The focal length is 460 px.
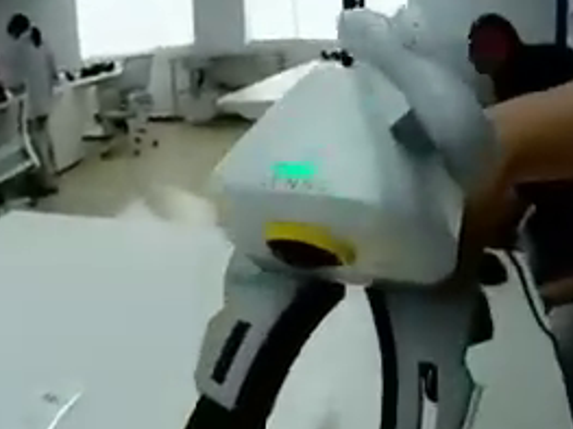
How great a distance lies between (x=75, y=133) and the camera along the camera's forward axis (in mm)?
4155

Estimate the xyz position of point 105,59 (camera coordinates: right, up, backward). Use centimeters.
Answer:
(-220.4, 188.1, -509.6)

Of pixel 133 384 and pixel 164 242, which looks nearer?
pixel 133 384

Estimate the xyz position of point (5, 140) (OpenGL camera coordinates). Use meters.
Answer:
(-1.840, 0.495, -2.594)

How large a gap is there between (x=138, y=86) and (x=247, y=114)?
2763 millimetres

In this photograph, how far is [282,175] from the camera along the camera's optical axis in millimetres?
114

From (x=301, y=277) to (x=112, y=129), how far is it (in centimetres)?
476.9

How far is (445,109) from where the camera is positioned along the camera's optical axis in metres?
0.107

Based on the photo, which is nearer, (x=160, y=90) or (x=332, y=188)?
(x=332, y=188)

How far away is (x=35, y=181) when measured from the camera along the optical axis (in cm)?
335.0

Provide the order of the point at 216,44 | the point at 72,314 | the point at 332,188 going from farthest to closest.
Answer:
the point at 216,44
the point at 72,314
the point at 332,188

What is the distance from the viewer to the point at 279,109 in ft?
0.415

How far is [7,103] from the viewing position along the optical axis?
2444 mm

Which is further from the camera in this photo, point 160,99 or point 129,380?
point 160,99

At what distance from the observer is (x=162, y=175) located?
3.698 meters

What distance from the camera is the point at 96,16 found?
492.3 centimetres

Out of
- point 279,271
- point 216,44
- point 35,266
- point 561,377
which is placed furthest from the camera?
point 216,44

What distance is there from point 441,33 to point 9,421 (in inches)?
22.77

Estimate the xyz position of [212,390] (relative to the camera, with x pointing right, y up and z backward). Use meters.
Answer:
(-0.029, -0.068, -0.168)

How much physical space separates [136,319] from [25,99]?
2640 mm

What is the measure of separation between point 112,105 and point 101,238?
408.7cm

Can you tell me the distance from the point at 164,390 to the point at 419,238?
1.541 ft

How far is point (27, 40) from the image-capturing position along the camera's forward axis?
2842 mm
